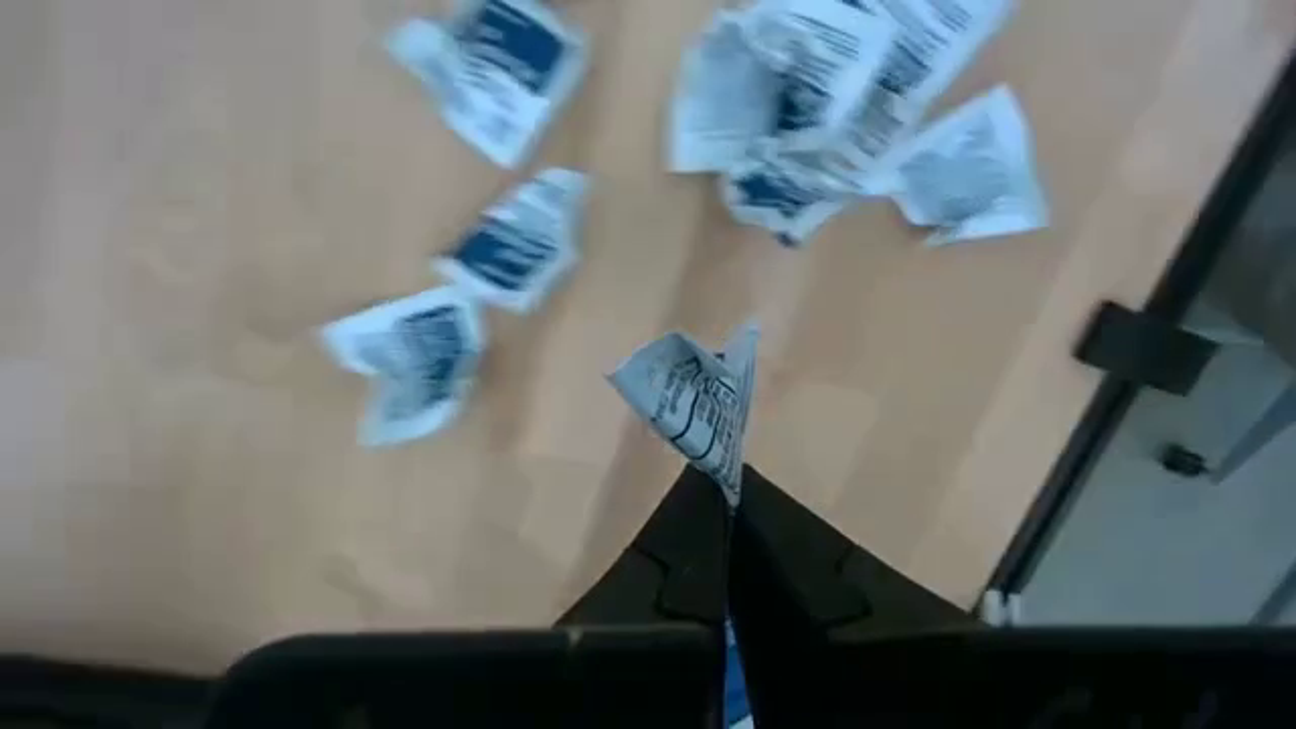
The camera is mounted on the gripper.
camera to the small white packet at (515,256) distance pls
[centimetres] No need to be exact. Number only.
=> 20
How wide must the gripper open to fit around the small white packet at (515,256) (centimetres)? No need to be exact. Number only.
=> 3
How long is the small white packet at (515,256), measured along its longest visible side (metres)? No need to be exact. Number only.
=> 0.05
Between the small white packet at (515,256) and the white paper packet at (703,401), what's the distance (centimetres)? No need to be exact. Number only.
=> 12
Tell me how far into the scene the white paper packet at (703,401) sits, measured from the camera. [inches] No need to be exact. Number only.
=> 4
